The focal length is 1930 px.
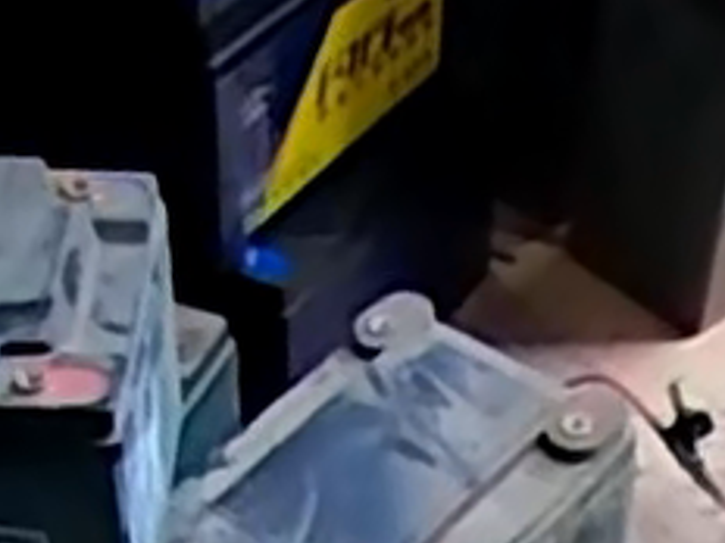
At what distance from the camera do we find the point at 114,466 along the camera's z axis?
473mm

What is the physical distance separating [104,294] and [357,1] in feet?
0.629

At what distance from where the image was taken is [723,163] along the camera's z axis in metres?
0.729

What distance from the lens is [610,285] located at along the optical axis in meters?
0.796

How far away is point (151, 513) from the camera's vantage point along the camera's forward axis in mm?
522

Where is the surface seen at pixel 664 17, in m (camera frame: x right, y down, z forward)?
(0.107, -0.090, 0.691)

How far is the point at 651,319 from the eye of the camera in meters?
0.776

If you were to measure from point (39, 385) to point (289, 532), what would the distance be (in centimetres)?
11.8

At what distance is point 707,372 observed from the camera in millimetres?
751

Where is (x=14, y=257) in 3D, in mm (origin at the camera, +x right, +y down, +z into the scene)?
(-89, -3, 495)

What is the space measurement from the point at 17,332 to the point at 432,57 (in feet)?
0.889

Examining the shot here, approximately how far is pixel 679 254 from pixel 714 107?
8.9cm

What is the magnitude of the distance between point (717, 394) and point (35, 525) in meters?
0.340

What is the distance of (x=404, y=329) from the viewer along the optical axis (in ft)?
2.053

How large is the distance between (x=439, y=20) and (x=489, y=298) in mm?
134

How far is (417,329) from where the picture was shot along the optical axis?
0.626 metres

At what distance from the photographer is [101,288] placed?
0.501 m

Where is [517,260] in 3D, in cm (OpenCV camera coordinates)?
(6.4, -0.4, 80.3)
